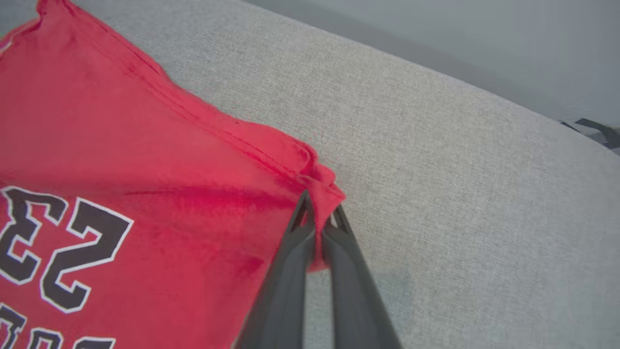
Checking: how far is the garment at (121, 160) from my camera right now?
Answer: 0.164 meters or so.
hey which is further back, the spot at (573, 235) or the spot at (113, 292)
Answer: That would be the spot at (573, 235).
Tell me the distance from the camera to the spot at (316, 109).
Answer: 0.197 meters or so.
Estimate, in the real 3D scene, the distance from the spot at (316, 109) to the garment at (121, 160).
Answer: Roughly 0.149 meters in a straight line.
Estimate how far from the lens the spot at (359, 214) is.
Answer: About 0.183 meters.
